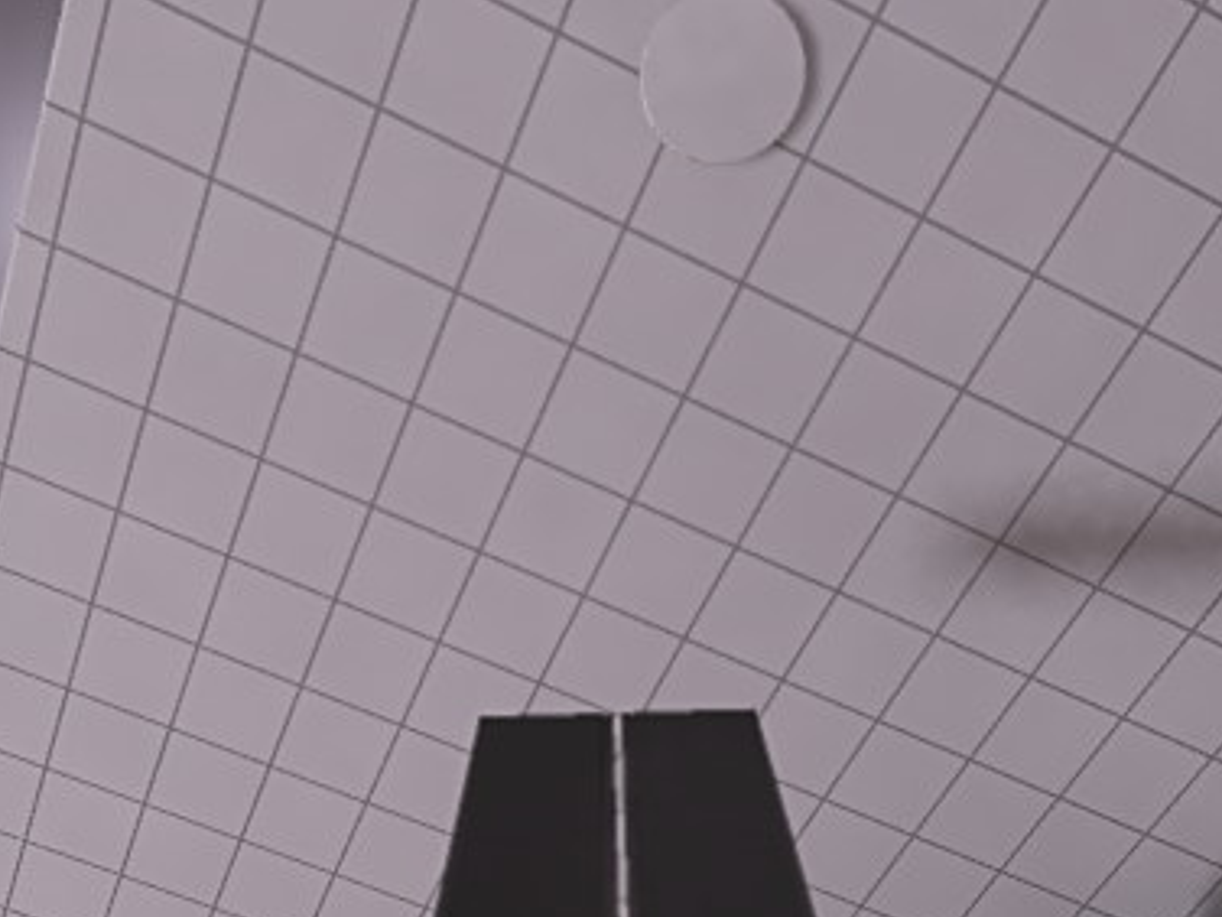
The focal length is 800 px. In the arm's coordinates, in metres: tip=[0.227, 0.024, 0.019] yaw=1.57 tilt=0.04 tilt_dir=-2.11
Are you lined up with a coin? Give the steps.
Coin: pixel (723, 73)
Going straight down, the gripper lands at: (622, 558)
Error right in the image ~ 0.016 m
Error up in the image ~ 0.076 m
Image right, in the arm's axes = (cos(yaw), sin(yaw)) = (cos(1.57), sin(1.57)) = (0.001, 1.000)
Image up, in the arm's axes = (-sin(yaw), cos(yaw)) = (-1.000, 0.001)
Move = error right * image right + error up * image up = 0.016 * (0.001, 1.000) + 0.076 * (-1.000, 0.001) = (-0.076, 0.016) m
Target = tip + move = (0.227, 0.024) + (-0.076, 0.016) = (0.151, 0.040) m
Distance to move = sqrt((-0.076)**2 + 0.016**2) = 0.078 m
Lined up (within 0.02 m)? 0.078 >= 0.02, so no
